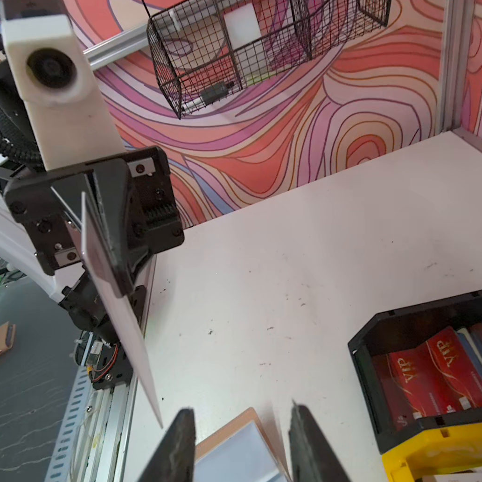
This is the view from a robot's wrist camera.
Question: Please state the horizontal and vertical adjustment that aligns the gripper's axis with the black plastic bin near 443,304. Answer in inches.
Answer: 8.9 right / 5.1 down

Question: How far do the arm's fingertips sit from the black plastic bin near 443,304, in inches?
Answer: 13.8

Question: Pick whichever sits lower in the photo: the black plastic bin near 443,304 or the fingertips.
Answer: the fingertips

